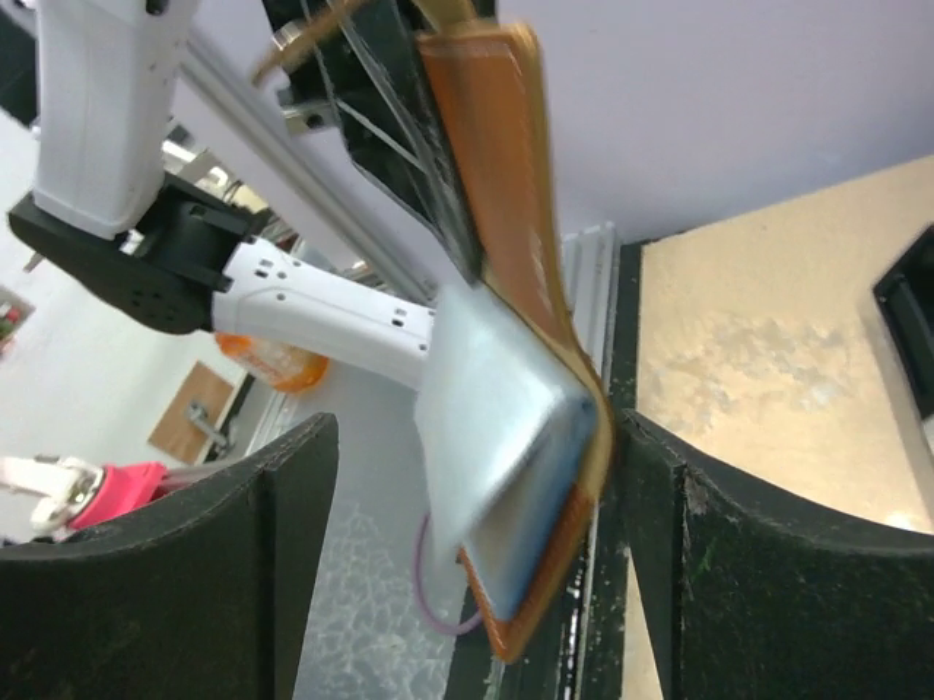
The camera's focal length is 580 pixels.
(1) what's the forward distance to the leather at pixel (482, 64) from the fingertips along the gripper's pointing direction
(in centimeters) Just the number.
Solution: 3.0
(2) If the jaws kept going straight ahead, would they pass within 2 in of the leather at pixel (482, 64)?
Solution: No
